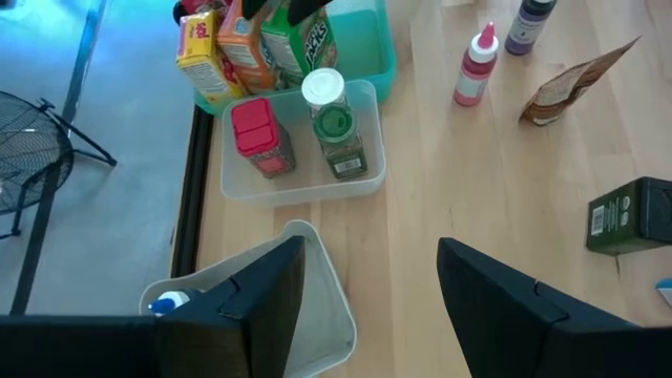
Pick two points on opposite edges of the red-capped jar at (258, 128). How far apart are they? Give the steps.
Real size ≈ 9.5 cm
Opposite edges: (249, 100), (274, 175)
Size in the image = √((274 − 249)² + (175 − 100)²) = 79 px
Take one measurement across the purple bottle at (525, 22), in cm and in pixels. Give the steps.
Real size ≈ 3.4 cm
Opposite edges: (515, 18), (541, 30)
Size in the image = √((541 − 515)² + (30 − 18)²) = 29 px
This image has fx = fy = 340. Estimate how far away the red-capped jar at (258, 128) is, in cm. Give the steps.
Depth = focal length × real size ÷ size in the image = 340 × 9.5 ÷ 79 = 40.9 cm
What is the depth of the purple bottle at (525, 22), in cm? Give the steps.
Depth = focal length × real size ÷ size in the image = 340 × 3.4 ÷ 29 = 39.9 cm
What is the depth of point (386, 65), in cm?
45.1
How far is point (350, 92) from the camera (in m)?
0.41
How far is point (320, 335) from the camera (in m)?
0.38
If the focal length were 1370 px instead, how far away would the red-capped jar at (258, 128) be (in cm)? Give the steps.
Depth = focal length × real size ÷ size in the image = 1370 × 9.5 ÷ 79 = 164.7 cm
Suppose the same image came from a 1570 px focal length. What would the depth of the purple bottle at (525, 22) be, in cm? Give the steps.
Depth = focal length × real size ÷ size in the image = 1570 × 3.4 ÷ 29 = 184.1 cm
